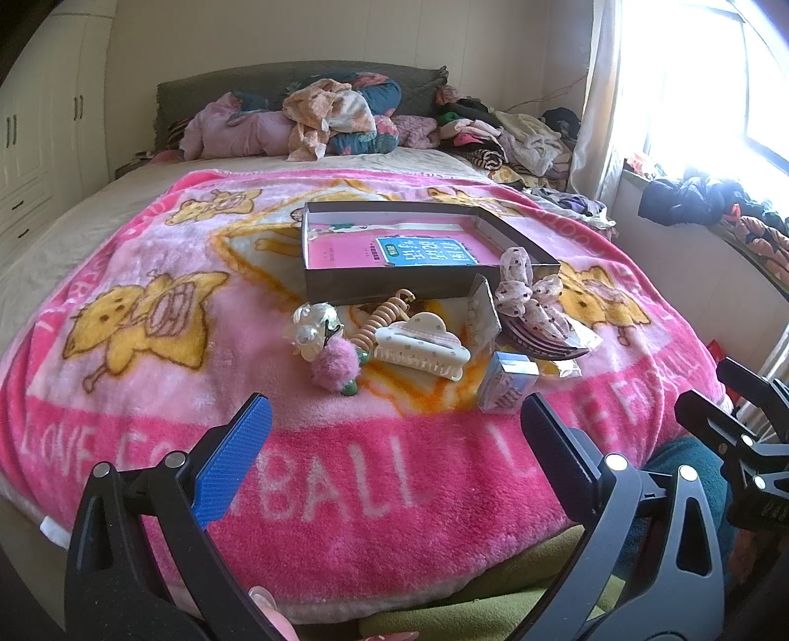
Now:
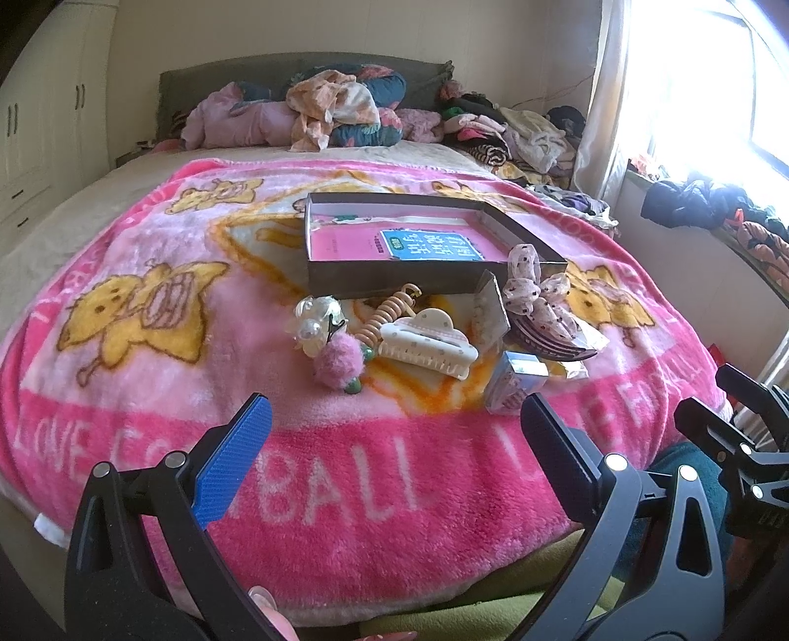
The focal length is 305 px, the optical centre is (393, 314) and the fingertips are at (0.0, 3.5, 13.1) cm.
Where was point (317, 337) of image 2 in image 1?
[314, 342]
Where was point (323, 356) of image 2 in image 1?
[320, 360]
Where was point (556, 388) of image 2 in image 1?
[550, 387]
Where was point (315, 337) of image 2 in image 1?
[312, 341]
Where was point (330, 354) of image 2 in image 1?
[327, 358]
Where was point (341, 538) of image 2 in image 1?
[339, 534]
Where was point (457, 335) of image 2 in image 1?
[450, 337]
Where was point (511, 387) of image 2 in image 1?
[502, 386]
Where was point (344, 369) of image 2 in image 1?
[340, 372]
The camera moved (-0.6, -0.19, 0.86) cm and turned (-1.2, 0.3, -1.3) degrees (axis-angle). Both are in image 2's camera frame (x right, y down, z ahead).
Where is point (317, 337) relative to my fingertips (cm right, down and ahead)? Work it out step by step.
In image 1: (314, 342)
Lens distortion: small
Without the rotation = (314, 342) rotated by (1.2, -0.3, 1.3) degrees = (312, 334)
Parallax in x = 312 − 317 = -5 px, too small to triangulate
Depth by eye ≈ 21.0 cm
Right of the camera = (x − centre x) × depth / focal length = (317 − 393) × 21.0 / 305 = -5.2 cm
Down from the camera = (y − centre y) × depth / focal length = (337 − 314) × 21.0 / 305 = 1.6 cm
Offset = (right, down, depth) − fingertips = (-5.2, 1.6, 21.0) − (0.0, 3.5, 13.1) = (-5.2, -1.9, 7.9) cm
If I closed now, would that point be between the fingertips? no
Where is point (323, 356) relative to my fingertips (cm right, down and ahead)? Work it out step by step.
In image 1: (320, 360)
Lens distortion: small
Without the rotation = (320, 360) rotated by (1.2, -0.3, 1.3) degrees = (318, 352)
Parallax in x = 318 − 323 = -5 px, too small to triangulate
Depth by eye ≈ 19.9 cm
Right of the camera = (x − centre x) × depth / focal length = (323 − 393) × 19.9 / 305 = -4.6 cm
Down from the camera = (y − centre y) × depth / focal length = (356 − 314) × 19.9 / 305 = 2.7 cm
Offset = (right, down, depth) − fingertips = (-4.6, 2.7, 19.9) − (0.0, 3.5, 13.1) = (-4.6, -0.8, 6.8) cm
If I closed now, would that point be between the fingertips? no
